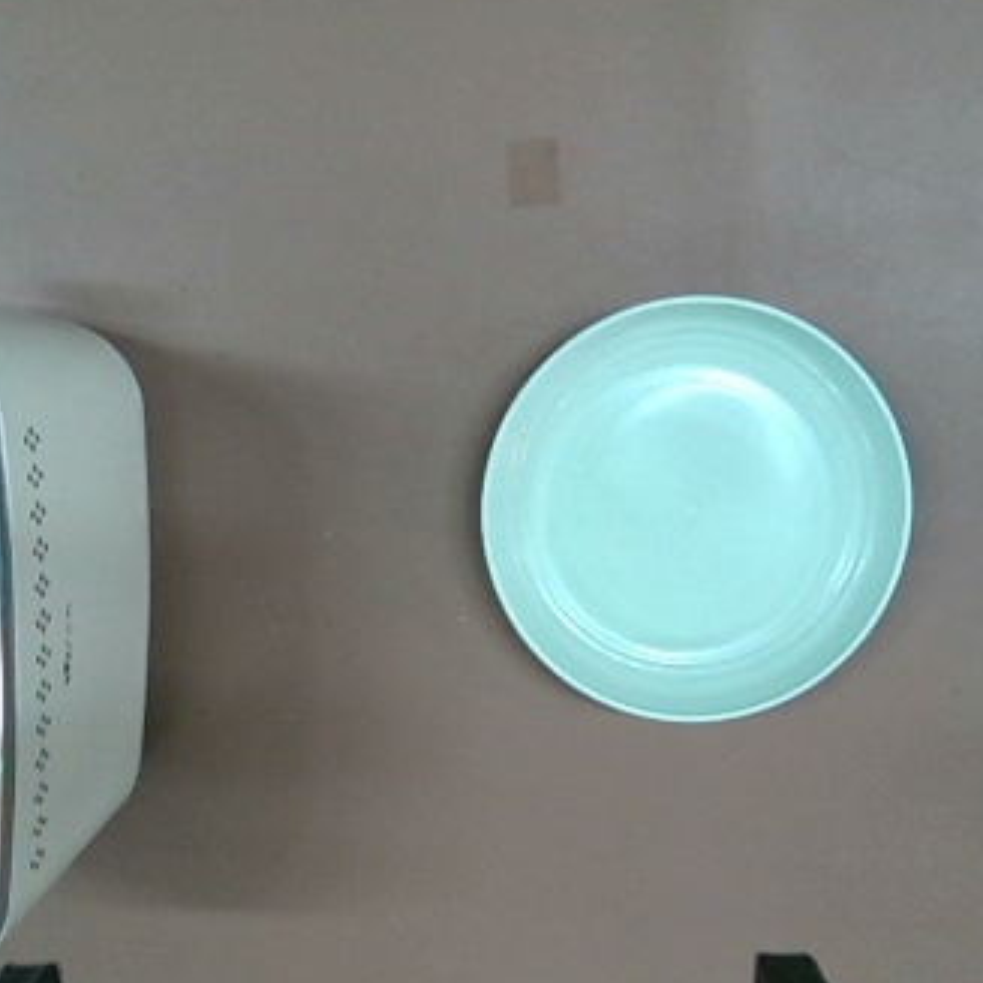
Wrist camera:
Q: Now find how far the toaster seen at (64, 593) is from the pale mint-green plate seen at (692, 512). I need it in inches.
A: approx 11.2 in
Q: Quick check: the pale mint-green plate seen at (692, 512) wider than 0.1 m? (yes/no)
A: Yes
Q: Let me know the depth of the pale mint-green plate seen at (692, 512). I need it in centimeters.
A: Maybe 55.4 cm.
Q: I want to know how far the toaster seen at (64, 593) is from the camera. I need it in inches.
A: 17.2 in.
